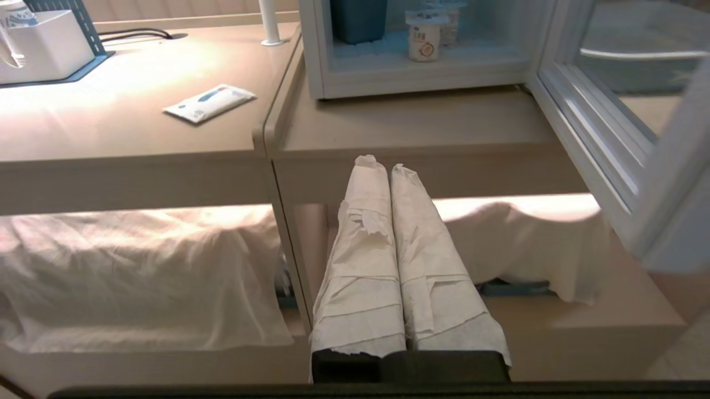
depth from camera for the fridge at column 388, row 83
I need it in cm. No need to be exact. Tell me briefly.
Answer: 56 cm.
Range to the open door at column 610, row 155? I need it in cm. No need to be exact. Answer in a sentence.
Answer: The open door at column 610, row 155 sits about 34 cm away.
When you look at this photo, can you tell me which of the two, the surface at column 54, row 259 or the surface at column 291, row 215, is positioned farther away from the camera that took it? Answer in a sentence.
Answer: It would be the surface at column 54, row 259.
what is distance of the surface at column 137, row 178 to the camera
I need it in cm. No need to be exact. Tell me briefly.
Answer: Roughly 50 cm.
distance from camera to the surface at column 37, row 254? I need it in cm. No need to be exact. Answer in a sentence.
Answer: It's 80 cm away.
